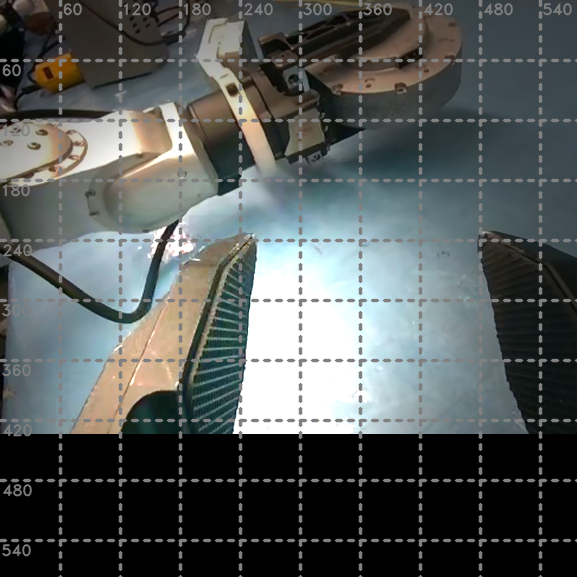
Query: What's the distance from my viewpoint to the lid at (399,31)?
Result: Somewhere near 0.247m.
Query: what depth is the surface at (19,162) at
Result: About 0.218m.
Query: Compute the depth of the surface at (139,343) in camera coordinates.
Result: Depth: 0.070m.
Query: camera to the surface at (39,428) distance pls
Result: Somewhere near 0.208m.
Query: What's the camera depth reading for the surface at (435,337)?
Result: Roughly 0.177m from the viewpoint.
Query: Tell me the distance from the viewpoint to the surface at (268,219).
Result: It's about 0.270m away.
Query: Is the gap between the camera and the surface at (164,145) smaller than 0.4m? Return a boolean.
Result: True
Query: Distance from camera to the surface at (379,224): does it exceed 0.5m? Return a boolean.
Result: False
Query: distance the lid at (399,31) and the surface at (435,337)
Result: Estimated: 0.162m.
